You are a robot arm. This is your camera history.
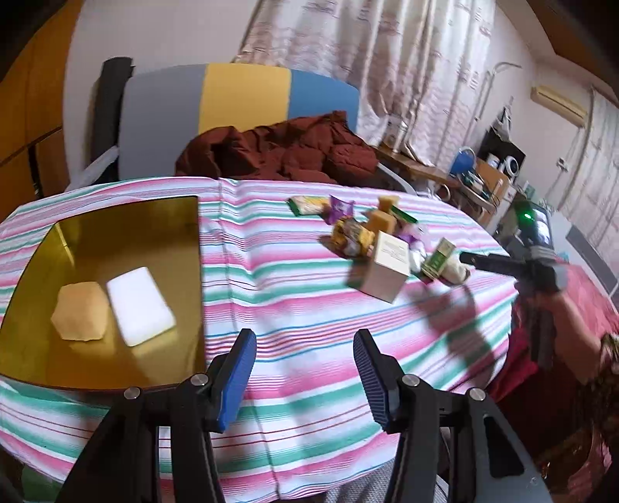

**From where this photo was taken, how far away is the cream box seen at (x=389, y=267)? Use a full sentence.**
The distance from the camera to the cream box seen at (x=389, y=267) is 28.4 centimeters.

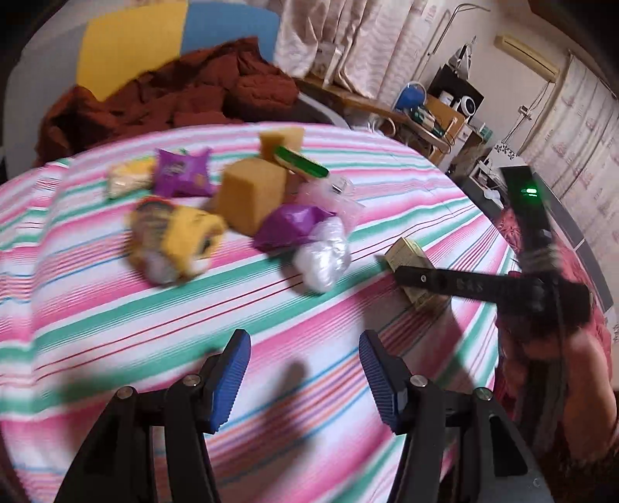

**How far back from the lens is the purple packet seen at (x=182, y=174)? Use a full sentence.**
The camera is separated from the purple packet seen at (x=182, y=174) by 20.0 centimeters.

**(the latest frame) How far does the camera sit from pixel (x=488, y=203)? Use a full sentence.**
The camera depth at pixel (x=488, y=203) is 186.0 centimeters.

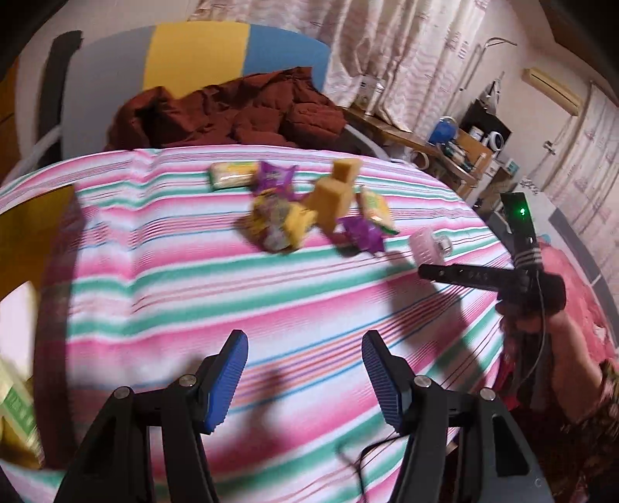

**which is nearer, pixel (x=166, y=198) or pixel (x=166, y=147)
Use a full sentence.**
Between pixel (x=166, y=198) and pixel (x=166, y=147), the one that comes first in depth is pixel (x=166, y=198).

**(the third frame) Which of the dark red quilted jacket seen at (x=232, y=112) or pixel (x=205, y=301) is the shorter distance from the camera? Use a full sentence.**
Checking the dark red quilted jacket seen at (x=232, y=112) against pixel (x=205, y=301), the one with less depth is pixel (x=205, y=301).

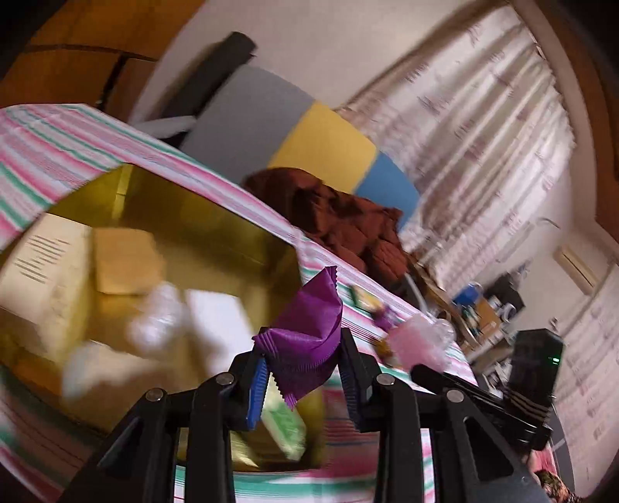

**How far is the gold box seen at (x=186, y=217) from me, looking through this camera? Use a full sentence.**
The estimated depth of the gold box seen at (x=186, y=217) from the camera is 28.5 centimeters.

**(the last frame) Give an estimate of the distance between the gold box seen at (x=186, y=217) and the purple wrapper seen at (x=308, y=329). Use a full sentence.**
Measured in 3D, the distance from the gold box seen at (x=186, y=217) to the purple wrapper seen at (x=308, y=329) is 25.8 centimeters.

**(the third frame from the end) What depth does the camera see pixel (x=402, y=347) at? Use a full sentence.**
Pixel (x=402, y=347) sits 18.4 centimeters from the camera.

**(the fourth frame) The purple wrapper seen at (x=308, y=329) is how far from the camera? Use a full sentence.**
The camera sees the purple wrapper seen at (x=308, y=329) at a depth of 10.7 centimeters.

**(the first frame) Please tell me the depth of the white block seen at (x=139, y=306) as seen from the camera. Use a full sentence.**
The white block seen at (x=139, y=306) has a depth from the camera of 20.0 centimeters.

